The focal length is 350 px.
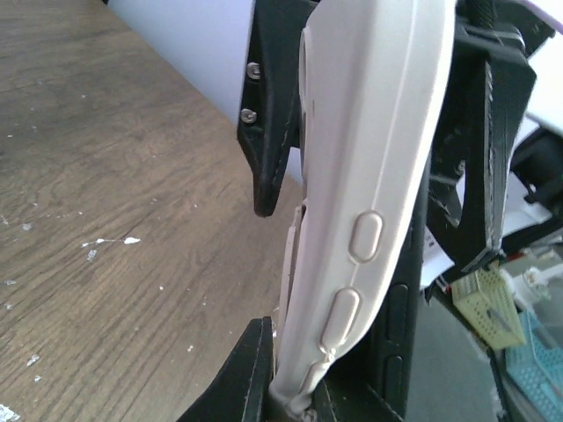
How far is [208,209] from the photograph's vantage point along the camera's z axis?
54.3 cm

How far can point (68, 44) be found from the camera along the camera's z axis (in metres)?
0.553

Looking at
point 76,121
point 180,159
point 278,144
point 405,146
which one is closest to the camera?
point 405,146

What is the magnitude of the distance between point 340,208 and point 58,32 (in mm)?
699

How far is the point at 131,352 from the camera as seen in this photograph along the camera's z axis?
0.346 m

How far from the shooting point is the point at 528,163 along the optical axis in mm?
392

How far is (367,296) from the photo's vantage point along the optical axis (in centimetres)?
5.1

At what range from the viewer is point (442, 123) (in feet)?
0.487

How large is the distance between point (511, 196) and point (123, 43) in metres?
0.703

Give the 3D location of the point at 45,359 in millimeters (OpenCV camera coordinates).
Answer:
(-209, 127, 297)

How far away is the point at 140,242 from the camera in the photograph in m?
0.427

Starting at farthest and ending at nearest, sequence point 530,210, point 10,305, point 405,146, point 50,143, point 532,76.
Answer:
point 50,143
point 530,210
point 10,305
point 532,76
point 405,146

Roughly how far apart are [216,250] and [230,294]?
2.73 inches

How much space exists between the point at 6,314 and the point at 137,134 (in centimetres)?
32.1

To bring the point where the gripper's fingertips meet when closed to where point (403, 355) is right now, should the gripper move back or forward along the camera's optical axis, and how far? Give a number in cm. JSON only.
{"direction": "back", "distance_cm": 3.3}

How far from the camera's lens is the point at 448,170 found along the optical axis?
0.503 feet

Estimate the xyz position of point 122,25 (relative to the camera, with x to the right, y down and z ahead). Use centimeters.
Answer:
(-32.9, -38.2, 69.1)

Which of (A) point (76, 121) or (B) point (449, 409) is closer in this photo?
(A) point (76, 121)

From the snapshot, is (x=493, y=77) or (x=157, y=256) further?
(x=157, y=256)

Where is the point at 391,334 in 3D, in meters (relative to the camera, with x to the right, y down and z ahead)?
(0.019, 0.021, 0.061)

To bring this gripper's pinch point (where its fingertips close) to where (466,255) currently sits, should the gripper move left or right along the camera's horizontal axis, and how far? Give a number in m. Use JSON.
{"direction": "right", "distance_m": 0.057}

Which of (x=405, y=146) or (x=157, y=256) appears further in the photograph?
(x=157, y=256)

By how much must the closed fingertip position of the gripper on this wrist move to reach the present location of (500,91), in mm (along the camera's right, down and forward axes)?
(78, -79, 29)

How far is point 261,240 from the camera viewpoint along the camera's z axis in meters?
0.582

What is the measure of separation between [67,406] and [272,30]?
0.334 m

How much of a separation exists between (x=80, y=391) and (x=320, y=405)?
1.064ft

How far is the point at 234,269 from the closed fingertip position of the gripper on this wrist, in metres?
0.417
